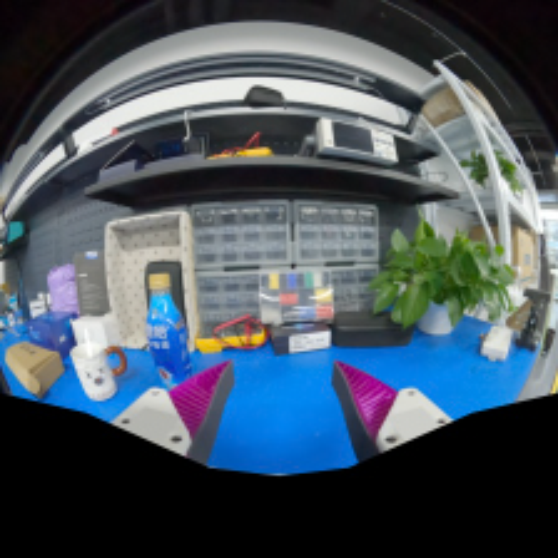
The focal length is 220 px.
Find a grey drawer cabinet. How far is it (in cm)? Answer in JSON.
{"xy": [282, 245], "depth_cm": 59.8}
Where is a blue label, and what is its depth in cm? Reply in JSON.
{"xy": [165, 332], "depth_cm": 24.4}
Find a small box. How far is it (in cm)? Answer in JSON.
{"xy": [297, 305], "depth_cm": 56.2}
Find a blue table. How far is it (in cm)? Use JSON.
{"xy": [280, 399], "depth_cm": 31.9}
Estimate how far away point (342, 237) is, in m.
0.622
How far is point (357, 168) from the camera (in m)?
0.454
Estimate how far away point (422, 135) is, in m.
0.694
